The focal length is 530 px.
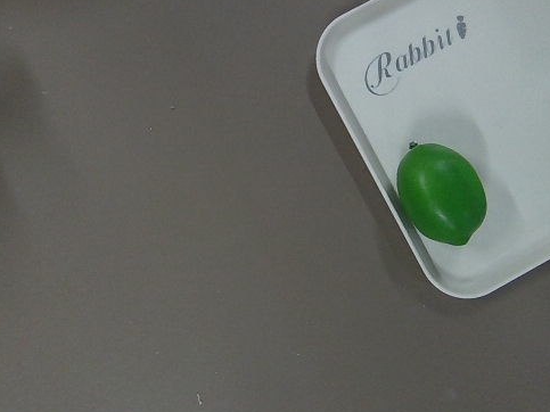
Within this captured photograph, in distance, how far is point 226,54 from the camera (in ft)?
1.24

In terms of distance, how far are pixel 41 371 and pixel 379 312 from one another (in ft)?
0.79

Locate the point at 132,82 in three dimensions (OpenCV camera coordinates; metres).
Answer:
(-0.101, -0.088, 0.377)

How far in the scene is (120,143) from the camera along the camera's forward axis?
377mm

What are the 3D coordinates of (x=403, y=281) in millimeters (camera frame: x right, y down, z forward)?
(92, 54, 379)

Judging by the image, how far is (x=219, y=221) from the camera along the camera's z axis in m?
0.38

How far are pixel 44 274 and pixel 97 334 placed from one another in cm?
5.5

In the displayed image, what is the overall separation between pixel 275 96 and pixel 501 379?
261 millimetres

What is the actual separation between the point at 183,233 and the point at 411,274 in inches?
6.51

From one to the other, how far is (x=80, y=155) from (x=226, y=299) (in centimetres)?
14.5

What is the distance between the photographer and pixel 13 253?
0.38 m

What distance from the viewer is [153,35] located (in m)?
0.38

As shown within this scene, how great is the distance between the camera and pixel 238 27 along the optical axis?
379 mm

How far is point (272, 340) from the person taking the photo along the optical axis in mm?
378

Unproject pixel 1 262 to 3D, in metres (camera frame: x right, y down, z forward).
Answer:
(-0.190, 0.039, 0.375)

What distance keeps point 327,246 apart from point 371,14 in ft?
0.56

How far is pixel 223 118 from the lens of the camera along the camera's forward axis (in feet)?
1.24

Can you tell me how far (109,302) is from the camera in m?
0.38
